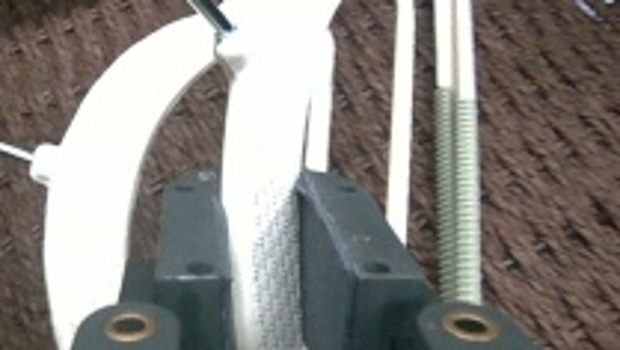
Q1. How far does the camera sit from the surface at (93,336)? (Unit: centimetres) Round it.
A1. Approximately 7 centimetres

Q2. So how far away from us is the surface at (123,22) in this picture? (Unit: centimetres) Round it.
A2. Approximately 25 centimetres

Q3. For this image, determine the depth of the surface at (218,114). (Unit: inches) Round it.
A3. Approximately 9 inches

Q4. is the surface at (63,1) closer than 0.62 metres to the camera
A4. Yes

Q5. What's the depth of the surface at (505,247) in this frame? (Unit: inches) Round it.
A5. Approximately 9 inches

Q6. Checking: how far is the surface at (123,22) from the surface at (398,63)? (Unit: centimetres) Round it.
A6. Approximately 11 centimetres

